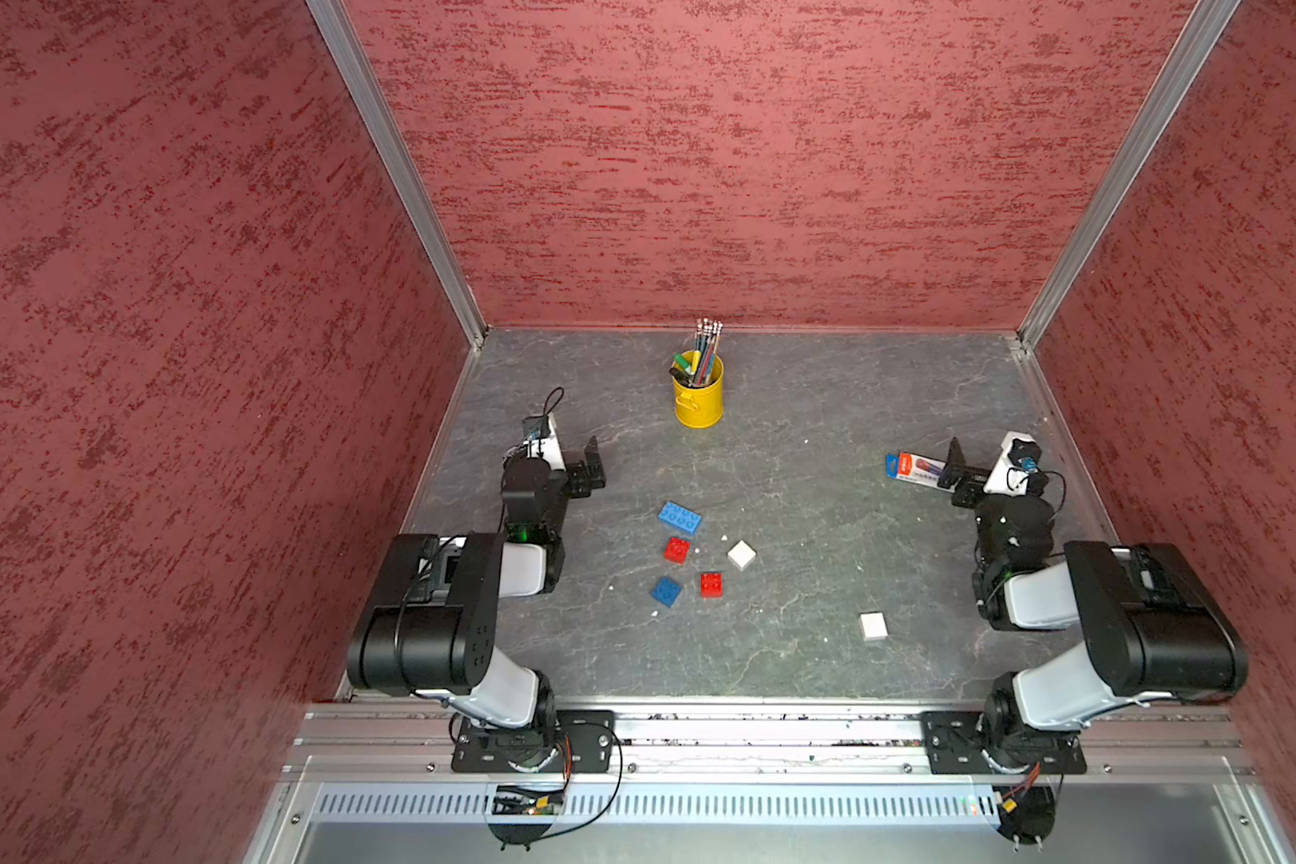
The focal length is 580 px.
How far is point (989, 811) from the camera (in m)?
0.715
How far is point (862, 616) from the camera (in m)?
0.851
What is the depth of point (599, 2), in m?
0.783
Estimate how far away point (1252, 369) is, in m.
0.745
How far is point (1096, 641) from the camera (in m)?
0.496
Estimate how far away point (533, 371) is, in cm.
117.3
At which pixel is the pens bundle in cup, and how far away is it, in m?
(694, 369), 1.018 m
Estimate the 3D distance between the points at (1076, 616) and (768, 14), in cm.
82.2
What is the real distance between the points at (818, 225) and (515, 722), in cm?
87.8
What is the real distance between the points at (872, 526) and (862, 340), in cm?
42.9
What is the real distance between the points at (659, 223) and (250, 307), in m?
0.613
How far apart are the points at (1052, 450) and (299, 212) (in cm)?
124.3
